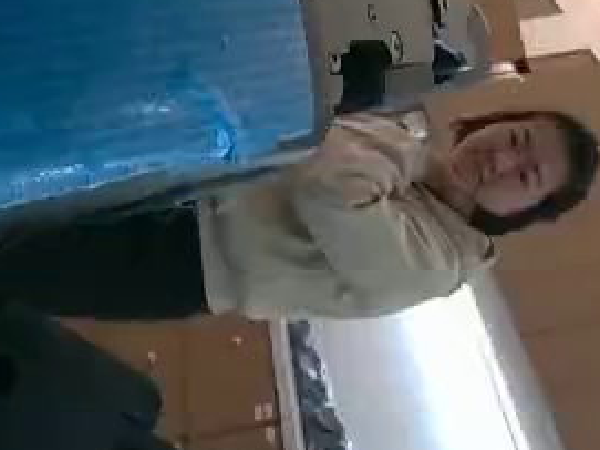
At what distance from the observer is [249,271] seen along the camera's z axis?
1.238 m

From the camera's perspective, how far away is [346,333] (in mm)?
2770

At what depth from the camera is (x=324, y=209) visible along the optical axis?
1163 millimetres

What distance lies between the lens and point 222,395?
8.137ft

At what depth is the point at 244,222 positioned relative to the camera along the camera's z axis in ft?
4.036

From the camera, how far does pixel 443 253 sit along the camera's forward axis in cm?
121.0

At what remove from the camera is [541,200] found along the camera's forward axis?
122.3 centimetres

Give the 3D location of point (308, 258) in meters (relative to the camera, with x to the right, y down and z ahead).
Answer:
(0.013, 0.048, 1.220)

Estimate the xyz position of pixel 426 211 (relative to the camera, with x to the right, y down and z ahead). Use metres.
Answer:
(0.176, -0.016, 1.215)

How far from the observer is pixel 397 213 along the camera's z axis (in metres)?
1.182

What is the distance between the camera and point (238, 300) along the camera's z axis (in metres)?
1.270
